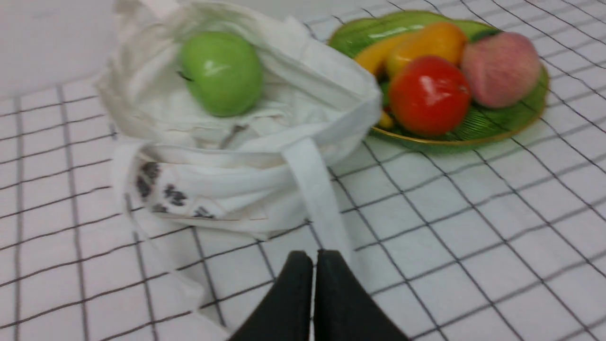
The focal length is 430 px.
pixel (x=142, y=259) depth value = 34.9 cm
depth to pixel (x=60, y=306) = 32.1 cm
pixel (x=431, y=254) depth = 34.9 cm
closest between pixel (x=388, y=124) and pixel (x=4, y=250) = pixel (x=4, y=250)
